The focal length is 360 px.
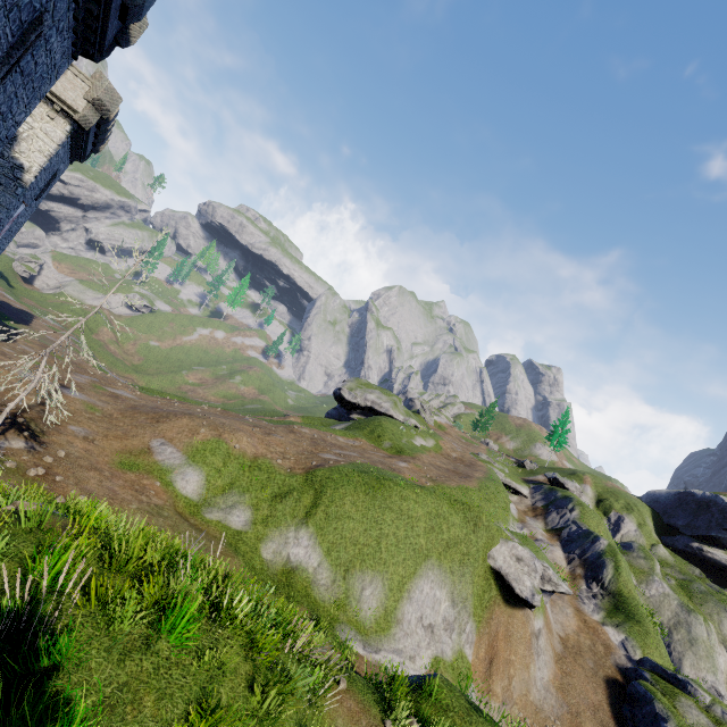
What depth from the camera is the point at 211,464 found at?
1959 cm

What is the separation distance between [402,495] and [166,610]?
16.5m

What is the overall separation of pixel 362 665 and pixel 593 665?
15866mm

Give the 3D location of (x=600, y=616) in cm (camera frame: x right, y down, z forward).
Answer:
(1632, 1742, 2505)

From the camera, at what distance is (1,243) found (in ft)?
85.3

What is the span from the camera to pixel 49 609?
5449mm

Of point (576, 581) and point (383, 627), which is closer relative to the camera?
point (383, 627)

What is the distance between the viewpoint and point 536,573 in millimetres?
19969

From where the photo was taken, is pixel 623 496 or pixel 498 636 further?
pixel 623 496

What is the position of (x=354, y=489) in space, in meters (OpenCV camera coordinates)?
(-0.49, 7.21, 20.89)

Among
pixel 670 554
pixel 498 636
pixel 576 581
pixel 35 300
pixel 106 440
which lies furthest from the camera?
pixel 35 300

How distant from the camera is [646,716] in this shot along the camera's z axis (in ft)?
58.3

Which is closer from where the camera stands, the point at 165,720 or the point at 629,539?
the point at 165,720

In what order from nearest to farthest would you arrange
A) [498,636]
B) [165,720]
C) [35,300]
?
1. [165,720]
2. [498,636]
3. [35,300]

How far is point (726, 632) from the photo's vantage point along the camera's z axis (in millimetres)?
33188

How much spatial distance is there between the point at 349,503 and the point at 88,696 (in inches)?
626

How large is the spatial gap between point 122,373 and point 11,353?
5068 centimetres

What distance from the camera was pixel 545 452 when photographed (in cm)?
7425

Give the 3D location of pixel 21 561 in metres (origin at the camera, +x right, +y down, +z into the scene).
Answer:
(-5.63, 3.26, 5.98)

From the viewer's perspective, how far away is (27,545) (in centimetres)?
633

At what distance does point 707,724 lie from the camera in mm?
17609

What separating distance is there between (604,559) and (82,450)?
36542 mm

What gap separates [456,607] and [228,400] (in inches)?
2551
